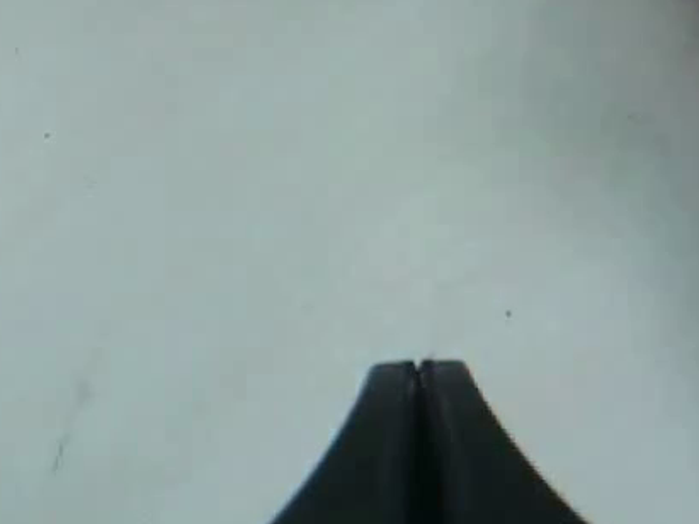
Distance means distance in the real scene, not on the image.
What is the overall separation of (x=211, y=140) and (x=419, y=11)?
2.90 inches

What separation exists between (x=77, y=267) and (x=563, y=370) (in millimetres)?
160

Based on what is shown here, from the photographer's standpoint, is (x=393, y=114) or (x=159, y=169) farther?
(x=159, y=169)

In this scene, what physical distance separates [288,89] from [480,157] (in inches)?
2.39

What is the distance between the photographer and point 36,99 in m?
0.280

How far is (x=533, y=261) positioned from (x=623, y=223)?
23 millimetres

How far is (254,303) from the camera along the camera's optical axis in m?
0.242

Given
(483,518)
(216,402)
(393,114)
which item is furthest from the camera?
(216,402)

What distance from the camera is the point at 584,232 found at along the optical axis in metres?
0.192

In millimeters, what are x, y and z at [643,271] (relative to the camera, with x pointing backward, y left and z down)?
(-186, -66, 2)

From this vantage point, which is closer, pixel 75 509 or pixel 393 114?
pixel 393 114

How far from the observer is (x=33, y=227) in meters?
0.284

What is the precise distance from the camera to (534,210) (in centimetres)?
19.8

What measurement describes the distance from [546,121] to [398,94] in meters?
0.041

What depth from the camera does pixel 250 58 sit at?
0.237 meters

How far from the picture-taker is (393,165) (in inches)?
8.55

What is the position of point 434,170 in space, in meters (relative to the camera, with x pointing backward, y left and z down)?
(-0.211, -0.022, -0.023)

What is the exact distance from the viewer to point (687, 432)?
0.184 metres

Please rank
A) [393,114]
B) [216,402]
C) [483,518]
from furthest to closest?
[216,402] → [393,114] → [483,518]

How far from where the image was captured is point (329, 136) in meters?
0.226

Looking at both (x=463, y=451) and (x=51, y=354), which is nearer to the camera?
(x=463, y=451)

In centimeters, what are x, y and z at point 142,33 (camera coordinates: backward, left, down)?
(-25.6, 6.3, -7.0)

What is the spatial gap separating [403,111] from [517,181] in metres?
0.036
